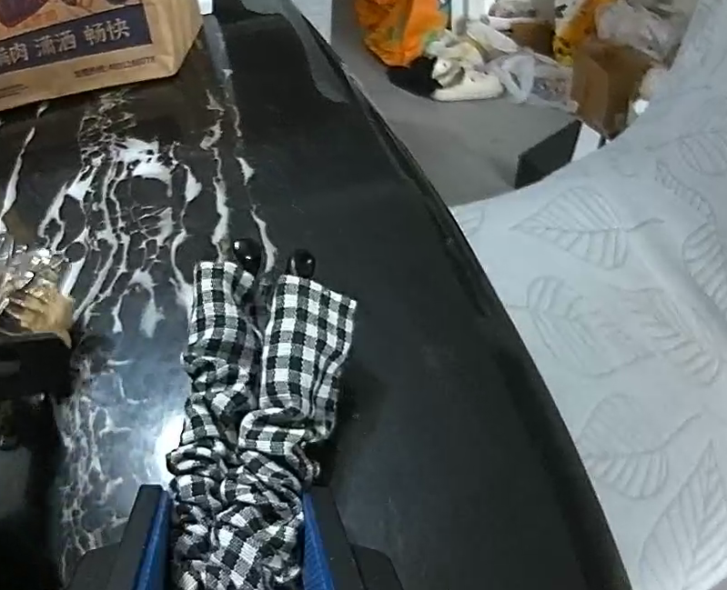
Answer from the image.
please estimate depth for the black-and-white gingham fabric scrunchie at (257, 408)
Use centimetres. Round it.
Around 13 cm.
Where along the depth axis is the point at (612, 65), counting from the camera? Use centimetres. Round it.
It's 145 cm away.
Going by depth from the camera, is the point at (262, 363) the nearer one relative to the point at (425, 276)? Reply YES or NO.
YES
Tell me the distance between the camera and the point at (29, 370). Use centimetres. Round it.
14 cm, roughly.
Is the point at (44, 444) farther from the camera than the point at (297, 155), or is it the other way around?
The point at (297, 155) is deeper.
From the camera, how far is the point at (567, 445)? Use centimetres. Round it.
The point at (567, 445) sits about 14 cm away.
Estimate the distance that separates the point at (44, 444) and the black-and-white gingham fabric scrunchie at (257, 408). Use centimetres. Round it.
About 7 cm, straight-line.
